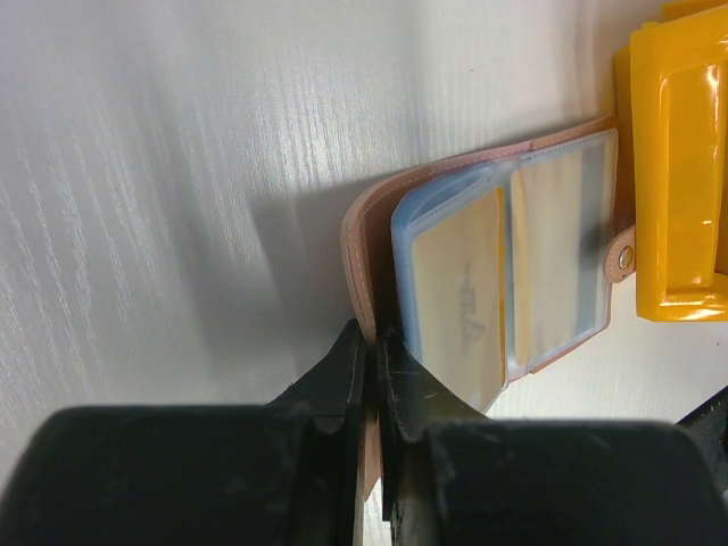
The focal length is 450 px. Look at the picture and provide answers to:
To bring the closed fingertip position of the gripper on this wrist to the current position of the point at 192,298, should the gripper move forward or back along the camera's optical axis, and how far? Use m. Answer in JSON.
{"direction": "back", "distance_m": 0.029}

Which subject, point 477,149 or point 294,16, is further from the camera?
point 477,149

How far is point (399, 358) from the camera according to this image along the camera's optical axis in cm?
10.6

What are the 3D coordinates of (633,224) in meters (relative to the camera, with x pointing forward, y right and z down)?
(0.196, 0.117, -0.022)

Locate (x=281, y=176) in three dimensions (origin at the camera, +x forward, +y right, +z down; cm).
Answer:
(12.3, -2.5, -2.7)

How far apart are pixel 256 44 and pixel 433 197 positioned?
62 mm

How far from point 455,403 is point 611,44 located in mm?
168

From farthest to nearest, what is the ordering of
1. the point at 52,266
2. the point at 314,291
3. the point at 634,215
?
the point at 634,215, the point at 314,291, the point at 52,266

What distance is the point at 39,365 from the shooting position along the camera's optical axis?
10.6cm

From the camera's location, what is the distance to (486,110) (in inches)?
6.03

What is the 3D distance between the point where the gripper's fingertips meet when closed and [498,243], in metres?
0.054

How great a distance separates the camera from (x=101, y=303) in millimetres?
109

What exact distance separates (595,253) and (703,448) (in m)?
0.276

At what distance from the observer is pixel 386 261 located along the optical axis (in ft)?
0.434

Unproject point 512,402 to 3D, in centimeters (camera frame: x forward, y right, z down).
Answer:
(20.7, 6.7, 6.0)

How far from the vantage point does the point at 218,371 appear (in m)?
0.129

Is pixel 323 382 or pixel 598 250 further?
pixel 598 250

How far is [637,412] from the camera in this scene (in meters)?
0.280

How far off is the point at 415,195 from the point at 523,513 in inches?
4.31

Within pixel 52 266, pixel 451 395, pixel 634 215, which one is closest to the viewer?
pixel 451 395

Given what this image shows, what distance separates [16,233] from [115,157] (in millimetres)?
27

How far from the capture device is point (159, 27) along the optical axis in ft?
0.327

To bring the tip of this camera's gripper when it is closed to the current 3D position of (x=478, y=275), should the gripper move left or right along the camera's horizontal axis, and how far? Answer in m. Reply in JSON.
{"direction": "right", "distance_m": 0.036}

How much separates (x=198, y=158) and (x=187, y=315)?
4.2 cm

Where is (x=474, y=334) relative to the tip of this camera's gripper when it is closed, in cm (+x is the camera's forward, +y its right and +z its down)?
(0.7, 3.6, 0.2)

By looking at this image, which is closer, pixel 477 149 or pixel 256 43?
pixel 256 43

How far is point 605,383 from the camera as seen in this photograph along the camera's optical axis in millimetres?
249
